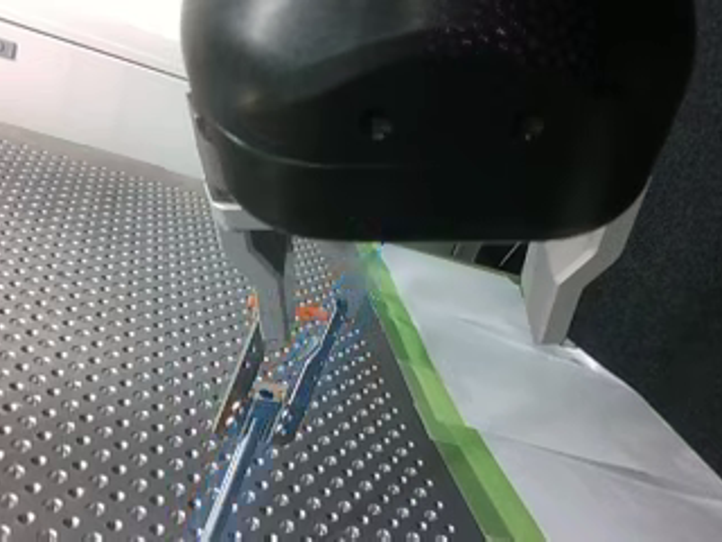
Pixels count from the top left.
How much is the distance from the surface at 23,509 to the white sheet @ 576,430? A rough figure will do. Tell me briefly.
Roughly 48cm.
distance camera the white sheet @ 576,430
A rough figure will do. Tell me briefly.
Close to 63cm.
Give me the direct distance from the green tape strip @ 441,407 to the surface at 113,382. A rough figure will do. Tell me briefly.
Estimated: 26cm.
